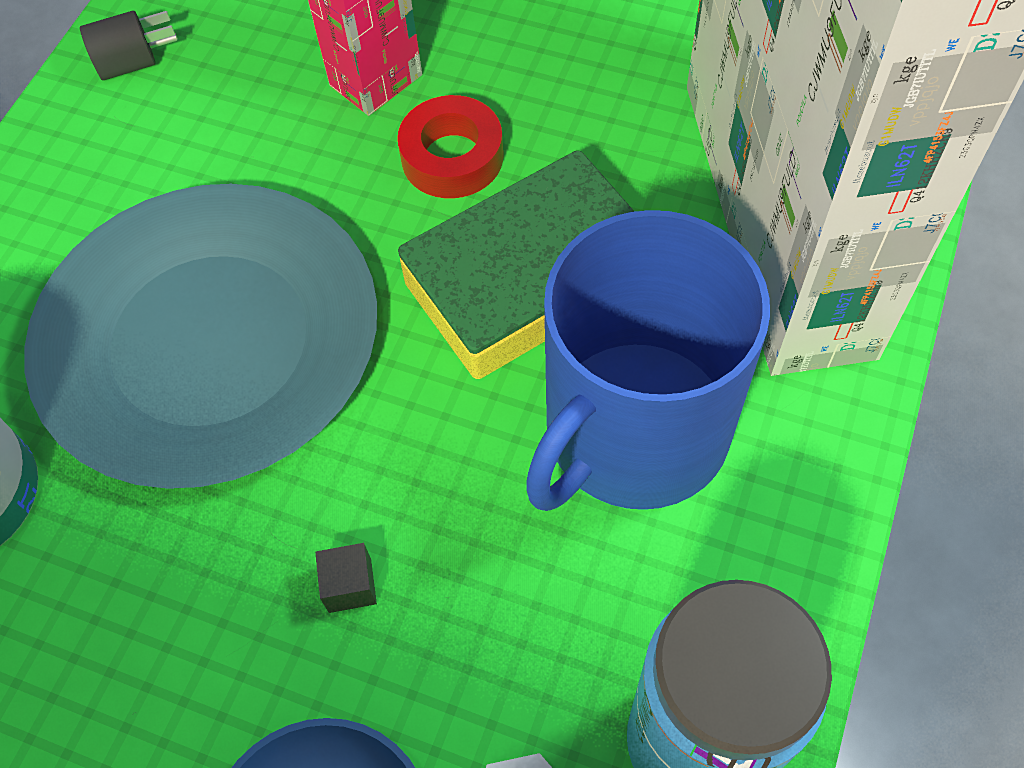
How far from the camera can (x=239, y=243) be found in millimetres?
611

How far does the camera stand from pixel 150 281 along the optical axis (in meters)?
0.605

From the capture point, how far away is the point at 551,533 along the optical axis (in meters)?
0.535

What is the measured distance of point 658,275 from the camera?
51.9cm

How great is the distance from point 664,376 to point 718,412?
0.343 feet

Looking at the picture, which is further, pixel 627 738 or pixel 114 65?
pixel 114 65

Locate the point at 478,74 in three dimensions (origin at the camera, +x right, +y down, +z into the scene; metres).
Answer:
(-0.020, -0.184, 0.671)

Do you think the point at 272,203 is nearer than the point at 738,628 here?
No

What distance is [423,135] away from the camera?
633 millimetres

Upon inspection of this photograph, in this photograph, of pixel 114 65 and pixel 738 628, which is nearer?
pixel 738 628

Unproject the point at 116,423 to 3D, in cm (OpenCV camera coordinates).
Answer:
(-19.6, 2.0, 55.9)

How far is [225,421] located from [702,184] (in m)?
0.287

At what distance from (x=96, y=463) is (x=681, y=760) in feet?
1.027

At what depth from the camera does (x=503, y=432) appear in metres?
0.561

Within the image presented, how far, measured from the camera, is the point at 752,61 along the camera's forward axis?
1.709 ft

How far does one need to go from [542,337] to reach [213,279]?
180 millimetres

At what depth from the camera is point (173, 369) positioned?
0.579 metres

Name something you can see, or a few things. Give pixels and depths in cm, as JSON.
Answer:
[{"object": "plate", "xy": [200, 336], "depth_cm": 58.8}, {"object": "mug", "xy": [646, 338], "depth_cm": 57.0}]
